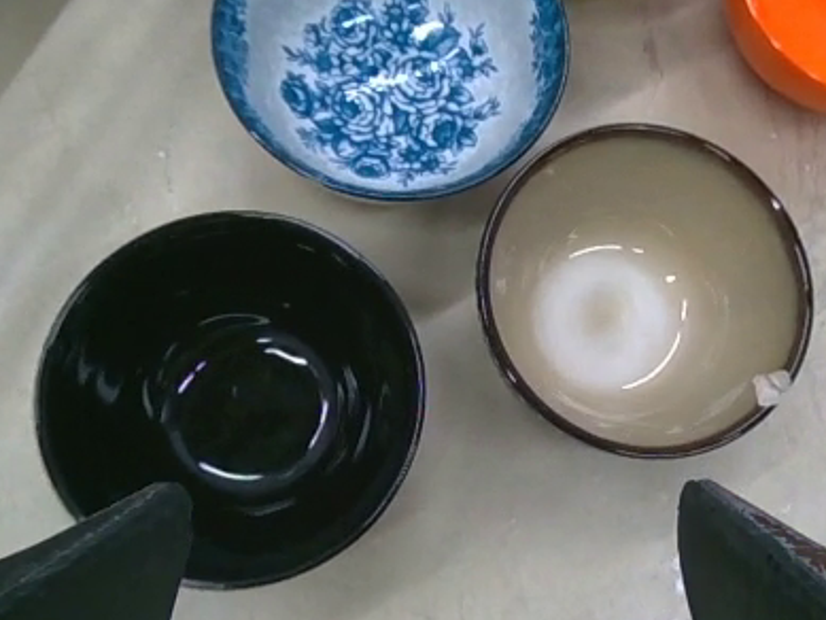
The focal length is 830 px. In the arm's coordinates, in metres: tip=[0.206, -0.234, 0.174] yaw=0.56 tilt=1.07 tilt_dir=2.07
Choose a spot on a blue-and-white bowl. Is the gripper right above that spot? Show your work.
Blue-and-white bowl: at (389, 24)
Where the gripper would land: (399, 529)
Offset right in the picture ≈ -0.010 m
Offset up in the picture ≈ 0.191 m
Picture right, in the arm's axes = (cos(yaw), sin(yaw)) = (cos(0.56), sin(0.56)) = (0.847, 0.531)
Picture up, in the arm's axes = (-sin(yaw), cos(yaw)) = (-0.531, 0.847)
Move = offset right * picture right + offset up * picture up = -0.010 * (0.847, 0.531) + 0.191 * (-0.531, 0.847) = (-0.110, 0.156) m
Target = tip + move = (0.206, -0.234) + (-0.110, 0.156) = (0.096, -0.078) m
Length of the move = sqrt((-0.110)^2 + 0.156^2) = 0.191 m
Lined up (within 0.02 m)? 0.191 >= 0.02, so no
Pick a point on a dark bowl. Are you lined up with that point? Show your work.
Dark bowl: at (234, 359)
Where the gripper would land: (399, 529)
Offset right in the picture ≈ -0.060 m
Offset up in the picture ≈ 0.057 m
Picture right, in the arm's axes = (cos(yaw), sin(yaw)) = (cos(0.56), sin(0.56)) = (0.847, 0.531)
Picture up, in the arm's axes = (-sin(yaw), cos(yaw)) = (-0.531, 0.847)
Move = offset right * picture right + offset up * picture up = -0.060 * (0.847, 0.531) + 0.057 * (-0.531, 0.847) = (-0.081, 0.016) m
Target = tip + move = (0.206, -0.234) + (-0.081, 0.016) = (0.125, -0.218) m
Length of the move = sqrt((-0.081)^2 + 0.016^2) = 0.083 m
Lined up (within 0.02 m)? 0.083 >= 0.02, so no
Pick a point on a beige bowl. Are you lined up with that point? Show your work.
Beige bowl: at (644, 279)
Where the gripper would land: (399, 529)
Offset right in the picture ≈ 0.092 m
Offset up in the picture ≈ 0.097 m
Picture right, in the arm's axes = (cos(yaw), sin(yaw)) = (cos(0.56), sin(0.56)) = (0.847, 0.531)
Picture up, in the arm's axes = (-sin(yaw), cos(yaw)) = (-0.531, 0.847)
Move = offset right * picture right + offset up * picture up = 0.092 * (0.847, 0.531) + 0.097 * (-0.531, 0.847) = (0.026, 0.131) m
Target = tip + move = (0.206, -0.234) + (0.026, 0.131) = (0.232, -0.103) m
Length of the move = sqrt(0.026^2 + 0.131^2) = 0.134 m
Lined up (within 0.02 m)? 0.134 >= 0.02, so no
